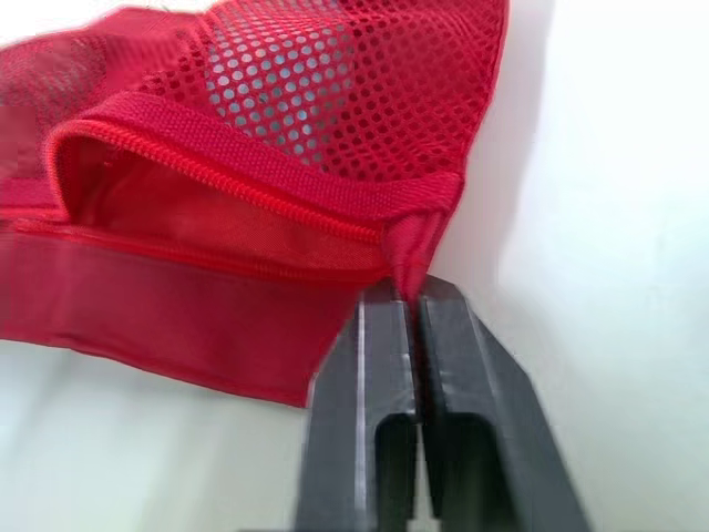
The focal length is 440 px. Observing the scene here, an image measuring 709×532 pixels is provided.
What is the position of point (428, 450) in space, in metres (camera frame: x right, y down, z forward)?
(0.011, 0.029, 0.066)

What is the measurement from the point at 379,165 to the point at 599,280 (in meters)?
0.060

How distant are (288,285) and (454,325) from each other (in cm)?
5.3

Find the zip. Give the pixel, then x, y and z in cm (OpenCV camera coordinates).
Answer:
[232,184], at (-2.8, -1.9, 9.9)

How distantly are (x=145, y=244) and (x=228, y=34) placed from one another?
0.063 metres

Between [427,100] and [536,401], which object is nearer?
[536,401]

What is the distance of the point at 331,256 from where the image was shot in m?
0.111

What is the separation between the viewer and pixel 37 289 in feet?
0.379

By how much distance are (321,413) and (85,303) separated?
0.083 m

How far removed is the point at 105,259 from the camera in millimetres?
115

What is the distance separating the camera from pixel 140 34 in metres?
0.161

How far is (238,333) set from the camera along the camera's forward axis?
0.338 ft

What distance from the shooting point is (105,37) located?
0.159 meters

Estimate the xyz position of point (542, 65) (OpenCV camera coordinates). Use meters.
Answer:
(0.062, -0.067, 0.143)

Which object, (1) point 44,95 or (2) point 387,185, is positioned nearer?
(2) point 387,185

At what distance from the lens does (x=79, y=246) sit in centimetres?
11.8

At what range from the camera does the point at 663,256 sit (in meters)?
0.099
